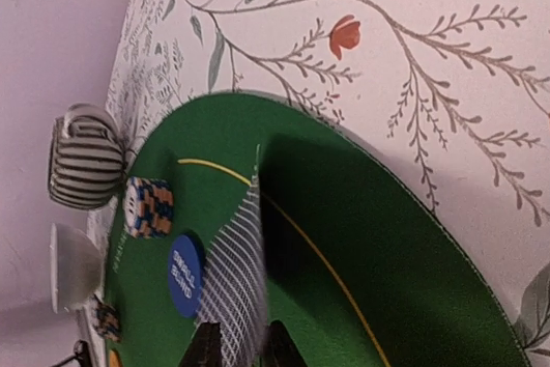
closer to the fingertips — the blue disc at (184,260) or the orange disc at (115,366)?

blue disc

From the camera's point of view, does the blue disc at (184,260) need to move closer or farther to get to the white bowl at (76,259)?

farther

State whether the blue disc at (184,260) lies to the right or left of the white bowl at (76,259) as seen in the image.

right

